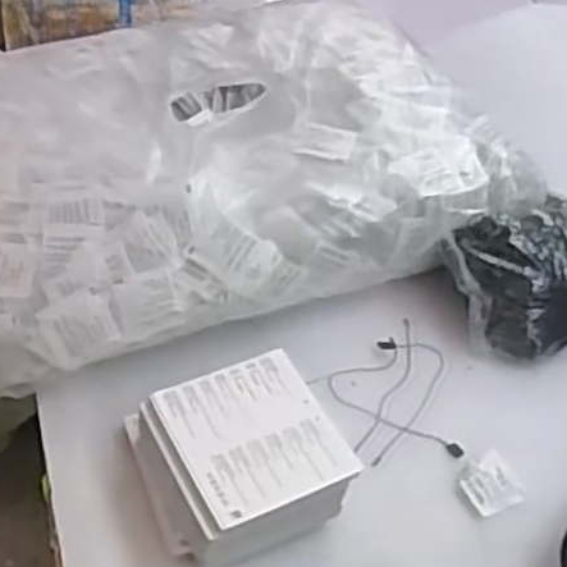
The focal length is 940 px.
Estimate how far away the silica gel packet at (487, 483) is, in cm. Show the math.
Edges: (467, 457), (503, 511)
True size ~ 4.1 cm
Apparent size = sqrt((503 - 467)**2 + (511 - 457)**2) = 65 px
Distance from the camera = focal length * true size / apparent size = 940 * 4.1 / 65 = 59.3 cm
